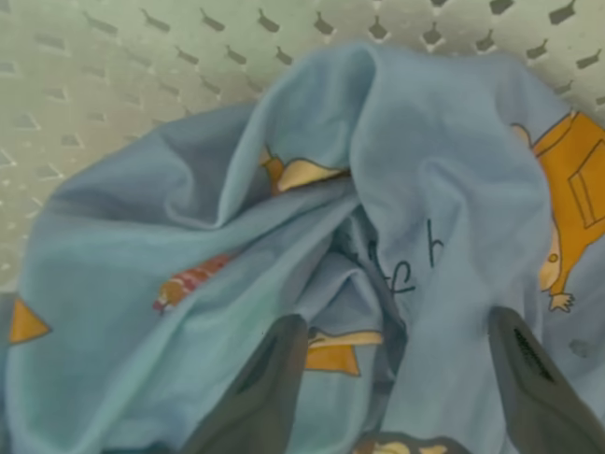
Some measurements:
Q1. Estimate the distance from the camera to the point at 604,362. Give it in meters. Reply in plain English.
A1. It's roughly 0.093 meters from the lens.

Q2. Range to the point at 578,243? Give it in meters. Reply in plain English.
A2. 0.098 meters, roughly.

Q3. Estimate depth: the point at 596,252. Give it in meters. Reply in plain English.
A3. It's about 0.098 meters away.

Q4. Where along the depth axis is the point at 589,306, counting from the camera? Give it in meters. Reply in plain English.
A4. The depth is 0.100 meters.

Q5. What's the distance between the point at 604,362 and the point at 589,306? Give it in meters. Reply in plain English.
A5. Somewhere around 0.014 meters.

